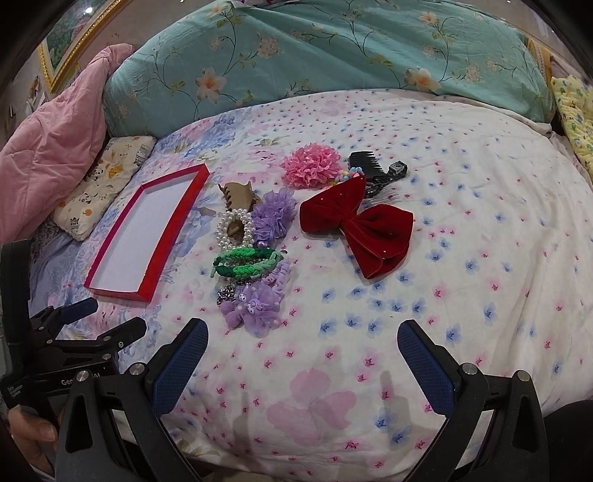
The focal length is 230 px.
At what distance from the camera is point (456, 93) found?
0.38 meters

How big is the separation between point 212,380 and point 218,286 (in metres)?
0.12

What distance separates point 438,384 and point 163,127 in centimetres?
88.7

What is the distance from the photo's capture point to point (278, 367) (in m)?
0.17

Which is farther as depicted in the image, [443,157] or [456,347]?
[443,157]

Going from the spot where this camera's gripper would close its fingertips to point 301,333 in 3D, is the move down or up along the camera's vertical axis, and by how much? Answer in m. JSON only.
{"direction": "down", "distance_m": 0.031}

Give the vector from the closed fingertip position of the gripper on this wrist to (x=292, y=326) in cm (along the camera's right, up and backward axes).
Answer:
(-0.9, -2.7, -6.5)

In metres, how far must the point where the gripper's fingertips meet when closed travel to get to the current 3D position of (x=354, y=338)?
0.06

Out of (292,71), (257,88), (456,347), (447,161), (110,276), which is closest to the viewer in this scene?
(456,347)

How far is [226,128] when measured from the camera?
1.730 feet

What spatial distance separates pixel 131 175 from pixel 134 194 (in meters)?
0.26

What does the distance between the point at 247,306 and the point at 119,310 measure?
9.49 inches

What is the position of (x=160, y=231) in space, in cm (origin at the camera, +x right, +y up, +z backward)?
(-25.5, 4.2, -35.6)

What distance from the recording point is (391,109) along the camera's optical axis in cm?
42.6

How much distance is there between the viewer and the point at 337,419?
133 mm

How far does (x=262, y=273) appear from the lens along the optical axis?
0.831 ft

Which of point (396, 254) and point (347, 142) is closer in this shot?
point (396, 254)

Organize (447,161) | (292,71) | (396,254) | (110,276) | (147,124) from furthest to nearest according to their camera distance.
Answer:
(147,124) > (292,71) > (110,276) > (447,161) > (396,254)

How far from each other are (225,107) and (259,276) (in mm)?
553

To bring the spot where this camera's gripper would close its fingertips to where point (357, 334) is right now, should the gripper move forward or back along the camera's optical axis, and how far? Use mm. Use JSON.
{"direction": "forward", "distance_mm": 41}

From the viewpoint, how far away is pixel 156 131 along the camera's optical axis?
603 mm

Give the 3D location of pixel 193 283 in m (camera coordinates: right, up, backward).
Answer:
(-0.141, -0.037, -0.273)

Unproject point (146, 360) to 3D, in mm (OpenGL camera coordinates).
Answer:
(-198, -136, -219)

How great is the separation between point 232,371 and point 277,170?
32.1 centimetres

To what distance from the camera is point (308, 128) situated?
46.2 centimetres

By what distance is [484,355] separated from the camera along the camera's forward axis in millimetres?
120
